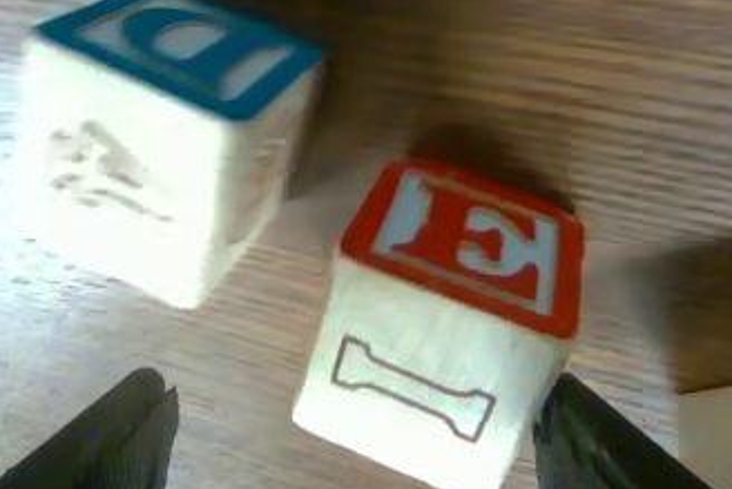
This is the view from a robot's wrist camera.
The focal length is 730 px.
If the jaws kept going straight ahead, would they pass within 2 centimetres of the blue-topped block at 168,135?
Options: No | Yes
No

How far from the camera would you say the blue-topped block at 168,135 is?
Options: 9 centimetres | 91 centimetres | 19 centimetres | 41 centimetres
9 centimetres

